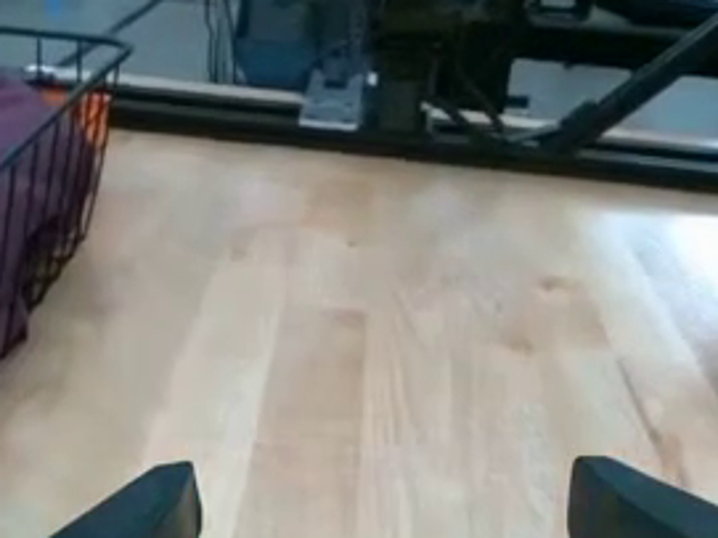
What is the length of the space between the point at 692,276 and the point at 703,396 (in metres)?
0.163

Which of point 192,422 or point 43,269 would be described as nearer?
point 192,422

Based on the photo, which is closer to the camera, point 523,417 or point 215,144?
point 523,417

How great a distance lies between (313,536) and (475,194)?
1.366ft

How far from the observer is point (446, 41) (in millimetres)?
728

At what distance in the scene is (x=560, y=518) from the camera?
352mm

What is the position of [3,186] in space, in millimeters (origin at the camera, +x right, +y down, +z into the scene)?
(-172, -40, 409)

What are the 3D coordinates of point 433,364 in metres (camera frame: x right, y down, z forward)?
(0.038, 0.051, 0.453)

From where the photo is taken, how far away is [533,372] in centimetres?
45.5

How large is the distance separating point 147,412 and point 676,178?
54.5 cm

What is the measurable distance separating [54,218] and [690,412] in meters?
0.340

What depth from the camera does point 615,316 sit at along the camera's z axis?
1.719ft

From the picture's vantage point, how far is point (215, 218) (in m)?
0.594

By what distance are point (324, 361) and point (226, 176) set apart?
27.1cm

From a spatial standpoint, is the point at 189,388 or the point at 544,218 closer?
the point at 189,388

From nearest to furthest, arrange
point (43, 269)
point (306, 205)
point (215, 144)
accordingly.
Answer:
point (43, 269) < point (306, 205) < point (215, 144)

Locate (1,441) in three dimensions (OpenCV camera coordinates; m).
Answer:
(-0.153, 0.074, 0.354)

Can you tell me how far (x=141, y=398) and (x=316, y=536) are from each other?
0.116 meters

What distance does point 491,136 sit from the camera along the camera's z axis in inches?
29.99

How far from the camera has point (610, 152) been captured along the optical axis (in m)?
0.782

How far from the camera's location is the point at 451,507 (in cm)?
34.9

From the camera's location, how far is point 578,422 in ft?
1.358

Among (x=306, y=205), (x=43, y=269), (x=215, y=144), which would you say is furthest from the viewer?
(x=215, y=144)
